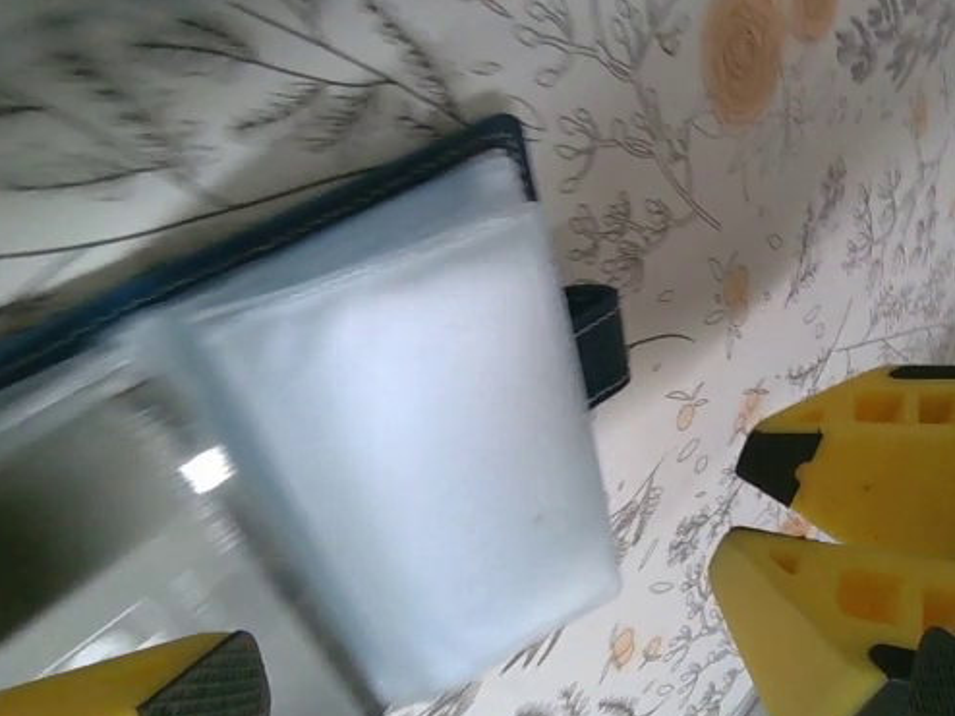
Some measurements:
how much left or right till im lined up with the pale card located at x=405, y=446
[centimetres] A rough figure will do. left 3 centimetres
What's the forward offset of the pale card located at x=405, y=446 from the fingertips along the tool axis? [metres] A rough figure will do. 0.04 metres
